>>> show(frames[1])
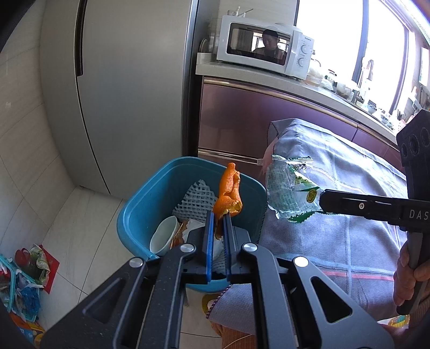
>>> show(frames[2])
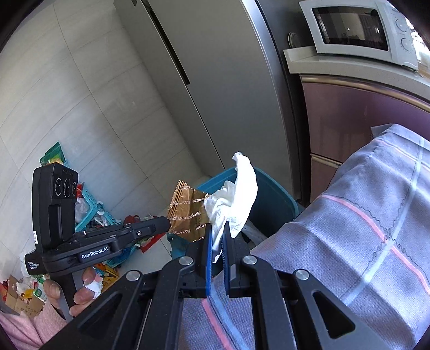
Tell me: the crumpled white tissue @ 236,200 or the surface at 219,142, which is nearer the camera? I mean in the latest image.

The crumpled white tissue @ 236,200 is closer to the camera.

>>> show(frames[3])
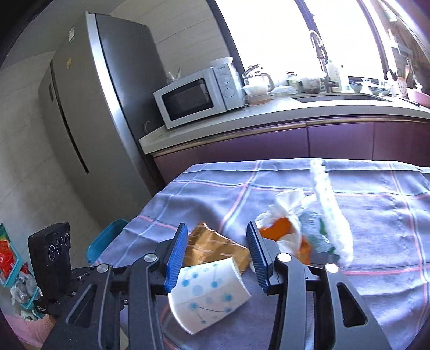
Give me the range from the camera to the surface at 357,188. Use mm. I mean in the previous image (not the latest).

134 mm from the camera.

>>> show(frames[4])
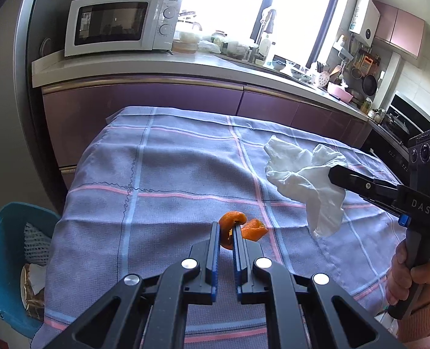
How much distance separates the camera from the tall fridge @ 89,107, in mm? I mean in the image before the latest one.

584 mm or so.

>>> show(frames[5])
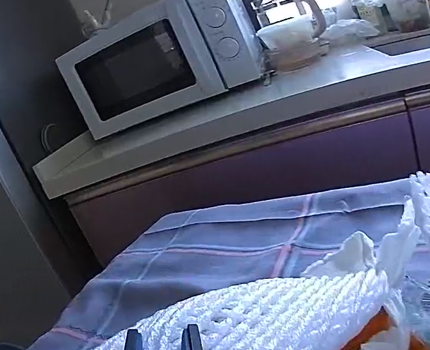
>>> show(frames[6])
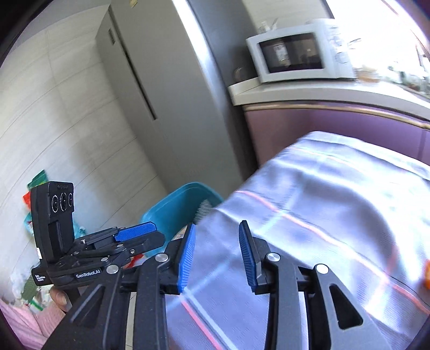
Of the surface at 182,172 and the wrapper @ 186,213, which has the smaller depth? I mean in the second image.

The wrapper @ 186,213, I think.

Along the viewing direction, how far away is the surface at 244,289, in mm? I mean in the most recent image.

142 mm, roughly.

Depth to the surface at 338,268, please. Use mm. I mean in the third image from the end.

Roughly 184 mm.

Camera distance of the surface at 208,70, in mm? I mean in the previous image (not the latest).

Depth: 847 mm.

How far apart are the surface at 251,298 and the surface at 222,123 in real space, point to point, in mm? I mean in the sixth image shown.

It comes to 601 mm.

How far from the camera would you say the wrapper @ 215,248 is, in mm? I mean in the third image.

About 226 mm.

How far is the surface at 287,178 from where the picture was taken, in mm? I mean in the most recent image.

Looks like 236 mm.

